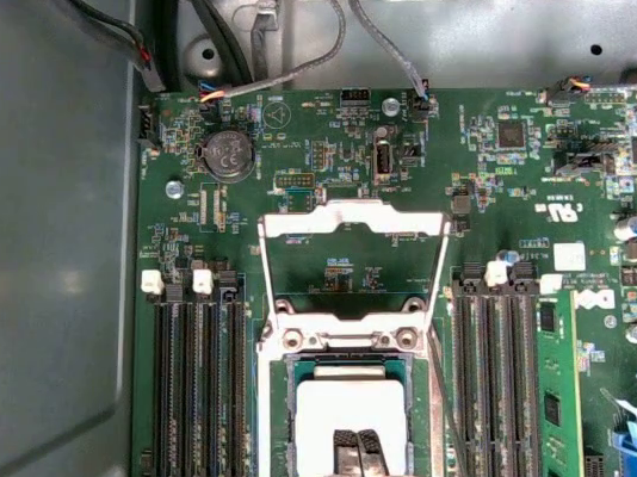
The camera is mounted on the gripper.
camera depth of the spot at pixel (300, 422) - 18.5cm.
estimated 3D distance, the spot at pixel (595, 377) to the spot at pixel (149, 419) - 18.6cm.
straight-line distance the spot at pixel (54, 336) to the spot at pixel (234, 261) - 7.5cm.
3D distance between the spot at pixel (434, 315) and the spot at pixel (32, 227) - 14.9cm.
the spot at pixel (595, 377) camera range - 19.2cm.
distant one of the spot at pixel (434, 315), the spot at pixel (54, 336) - The spot at pixel (434, 315).
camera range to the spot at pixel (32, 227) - 13.8cm.
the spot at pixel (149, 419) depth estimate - 19.4cm.
